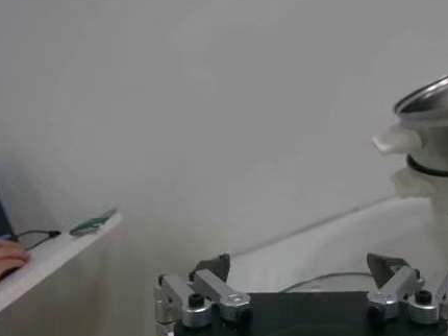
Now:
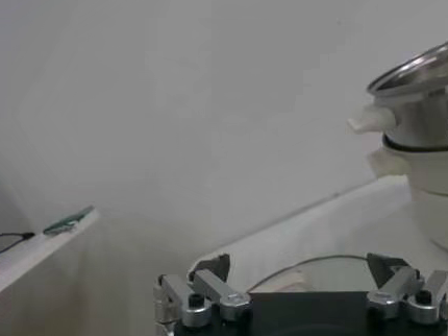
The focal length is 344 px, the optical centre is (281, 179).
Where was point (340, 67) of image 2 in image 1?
[365, 83]
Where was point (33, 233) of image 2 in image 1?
[59, 231]
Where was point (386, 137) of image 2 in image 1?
[410, 157]
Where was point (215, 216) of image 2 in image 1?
[233, 225]
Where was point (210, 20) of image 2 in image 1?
[239, 33]
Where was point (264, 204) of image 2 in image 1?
[282, 215]
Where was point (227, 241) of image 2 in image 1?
[243, 250]
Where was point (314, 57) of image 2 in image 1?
[339, 73]
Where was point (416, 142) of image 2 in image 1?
[441, 166]
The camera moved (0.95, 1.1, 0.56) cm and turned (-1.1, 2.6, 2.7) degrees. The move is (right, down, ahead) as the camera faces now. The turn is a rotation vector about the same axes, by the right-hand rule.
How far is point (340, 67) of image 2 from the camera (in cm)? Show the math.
Match in image 1: (365, 83)
Lens distortion: small
Corrected for the turn = (365, 83) rotated by (1.1, -2.6, -2.7) degrees = (344, 73)
Disparity in y = 73 - 67 = 6 px, too small to triangulate
Depth ≈ 68.5 cm
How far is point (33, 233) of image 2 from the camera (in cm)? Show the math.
Match in image 1: (59, 231)
Lens distortion: small
Corrected for the turn = (59, 231) rotated by (1.1, -2.6, -2.7) degrees = (40, 237)
Disparity in x = 40 - 33 = 7 px, too small to triangulate
Depth ≈ 74.9 cm
